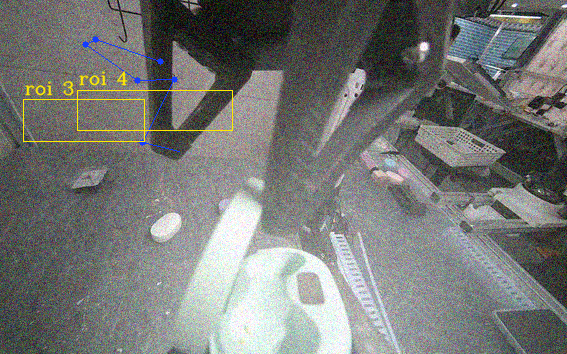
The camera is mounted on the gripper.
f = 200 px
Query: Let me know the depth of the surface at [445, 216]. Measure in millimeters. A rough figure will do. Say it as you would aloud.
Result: six hundred seventeen millimetres
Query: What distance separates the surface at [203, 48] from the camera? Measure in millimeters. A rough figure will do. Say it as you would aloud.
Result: one hundred fourteen millimetres
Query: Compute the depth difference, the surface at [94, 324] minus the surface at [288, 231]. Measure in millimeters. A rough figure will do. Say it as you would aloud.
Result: two hundred twenty-eight millimetres
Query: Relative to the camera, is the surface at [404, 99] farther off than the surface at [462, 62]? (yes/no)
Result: no
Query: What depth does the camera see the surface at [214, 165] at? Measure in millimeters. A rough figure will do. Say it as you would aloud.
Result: six hundred fifteen millimetres
